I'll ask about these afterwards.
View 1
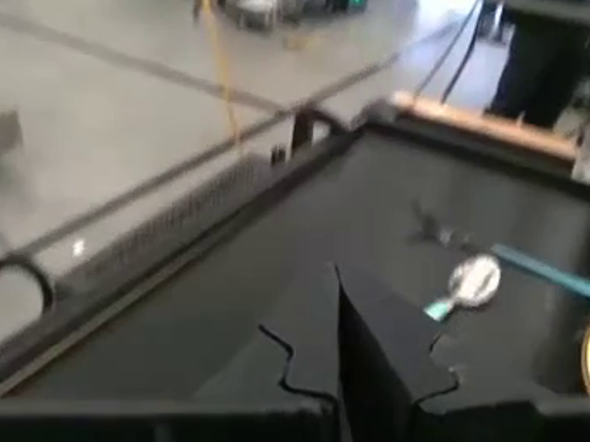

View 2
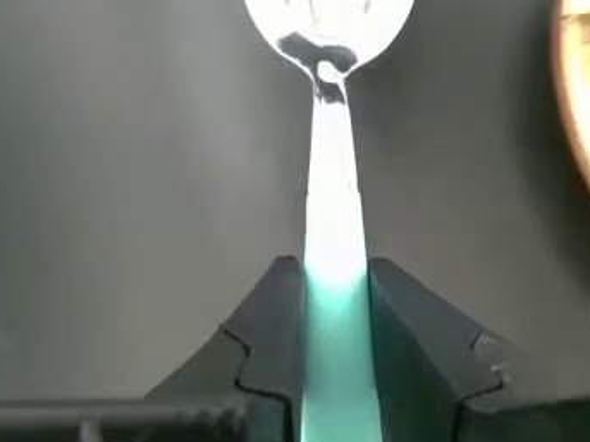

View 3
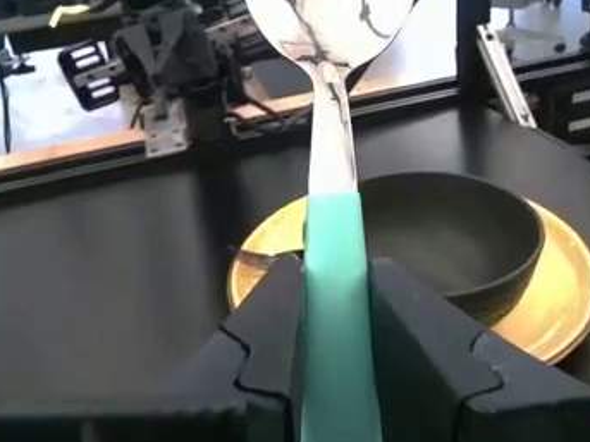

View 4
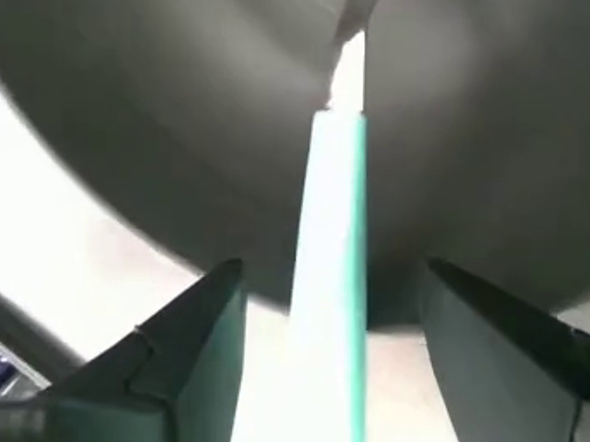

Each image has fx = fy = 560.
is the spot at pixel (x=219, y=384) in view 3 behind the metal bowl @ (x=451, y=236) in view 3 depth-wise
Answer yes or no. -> no
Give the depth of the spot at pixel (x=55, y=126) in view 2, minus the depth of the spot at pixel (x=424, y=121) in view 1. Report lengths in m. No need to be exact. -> -0.6 m
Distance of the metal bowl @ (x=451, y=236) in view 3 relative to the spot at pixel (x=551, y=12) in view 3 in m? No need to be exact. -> 3.5 m
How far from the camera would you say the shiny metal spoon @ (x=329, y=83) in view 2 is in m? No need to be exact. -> 0.1 m
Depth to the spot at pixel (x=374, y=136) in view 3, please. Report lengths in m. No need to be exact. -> 0.7 m
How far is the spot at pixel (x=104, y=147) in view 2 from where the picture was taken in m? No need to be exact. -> 0.2 m
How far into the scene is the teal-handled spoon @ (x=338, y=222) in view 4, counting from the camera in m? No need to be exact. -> 0.1 m
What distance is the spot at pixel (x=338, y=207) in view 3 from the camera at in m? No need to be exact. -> 0.1 m
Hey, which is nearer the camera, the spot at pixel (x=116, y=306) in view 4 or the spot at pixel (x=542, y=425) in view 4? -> the spot at pixel (x=542, y=425) in view 4
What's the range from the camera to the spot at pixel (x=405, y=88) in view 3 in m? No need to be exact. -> 0.8 m
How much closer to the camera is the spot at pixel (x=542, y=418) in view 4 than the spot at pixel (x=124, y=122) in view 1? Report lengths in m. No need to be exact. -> 2.6 m
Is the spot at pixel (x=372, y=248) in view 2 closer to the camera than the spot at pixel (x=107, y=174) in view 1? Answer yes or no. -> yes
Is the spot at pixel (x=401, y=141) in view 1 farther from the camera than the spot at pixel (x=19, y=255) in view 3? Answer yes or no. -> yes
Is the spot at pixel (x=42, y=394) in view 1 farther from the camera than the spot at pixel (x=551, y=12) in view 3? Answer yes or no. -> no
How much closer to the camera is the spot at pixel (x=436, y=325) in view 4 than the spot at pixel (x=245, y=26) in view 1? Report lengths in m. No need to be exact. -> 4.2 m
